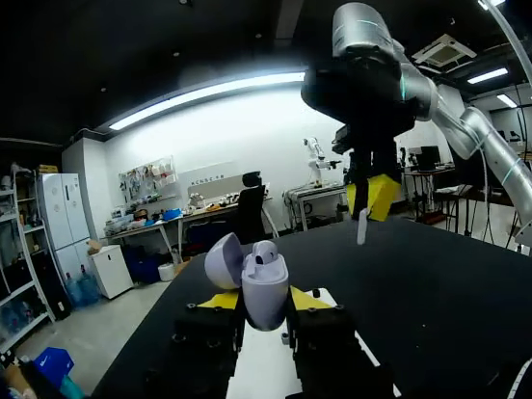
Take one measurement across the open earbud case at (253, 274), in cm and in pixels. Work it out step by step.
True span ≈ 4.7 cm
Endpoints: (221, 239), (282, 305)
Apparent span = √((282 − 221)² + (305 − 239)²) = 90 px
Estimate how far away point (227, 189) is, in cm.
302.8
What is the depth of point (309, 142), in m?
2.839
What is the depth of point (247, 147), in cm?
304.8
